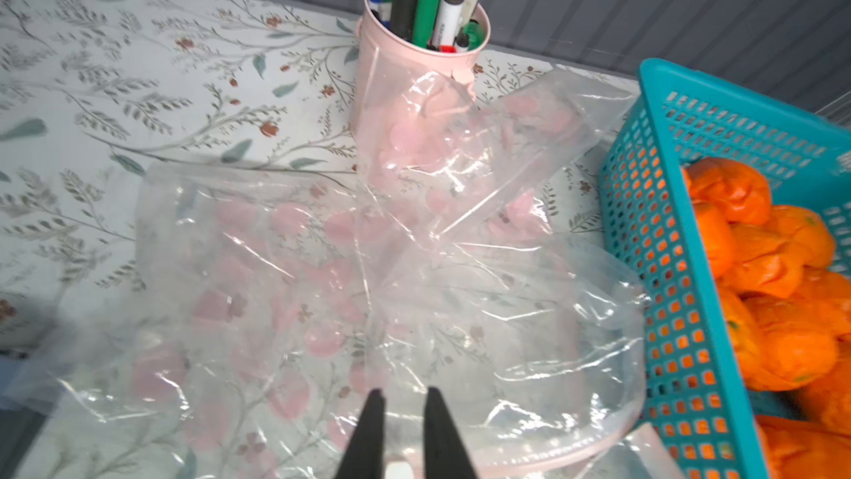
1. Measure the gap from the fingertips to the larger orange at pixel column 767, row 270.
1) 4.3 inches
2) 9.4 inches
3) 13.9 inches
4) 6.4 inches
3) 13.9 inches
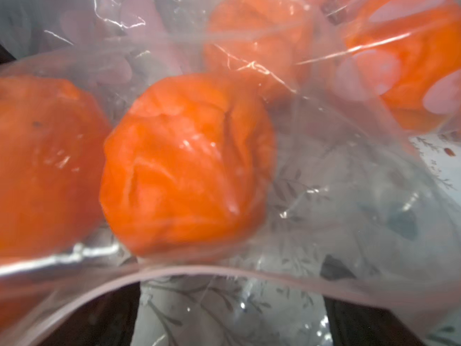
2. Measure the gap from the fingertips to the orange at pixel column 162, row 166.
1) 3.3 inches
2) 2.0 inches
2) 2.0 inches
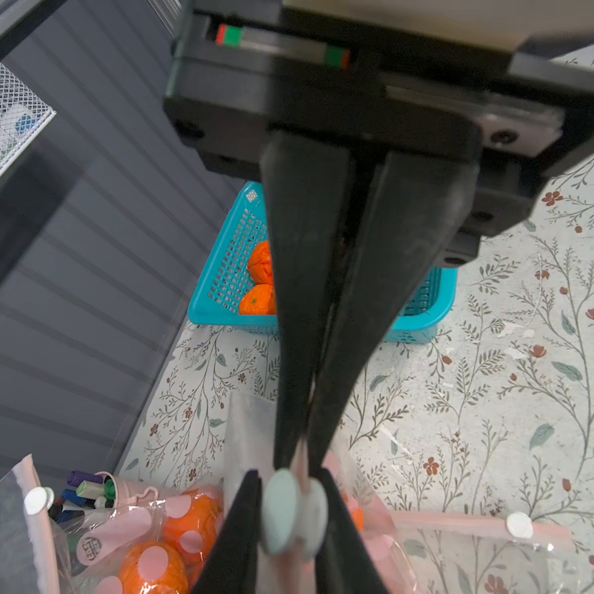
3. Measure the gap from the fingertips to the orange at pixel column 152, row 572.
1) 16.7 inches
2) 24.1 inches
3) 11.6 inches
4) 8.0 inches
3) 11.6 inches
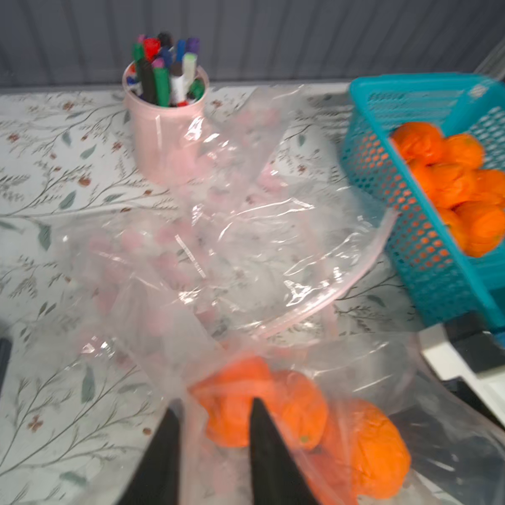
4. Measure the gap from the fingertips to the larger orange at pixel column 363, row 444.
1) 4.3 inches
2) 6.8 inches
2) 6.8 inches
